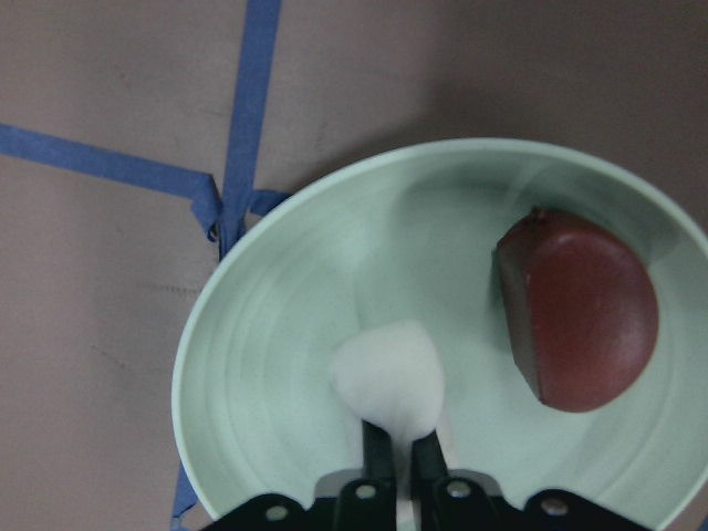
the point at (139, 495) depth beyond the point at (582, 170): 7.7 cm
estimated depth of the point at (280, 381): 19.8 cm
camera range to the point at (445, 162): 15.1 cm
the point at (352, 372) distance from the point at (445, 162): 7.7 cm
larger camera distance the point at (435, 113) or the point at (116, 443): The point at (116, 443)
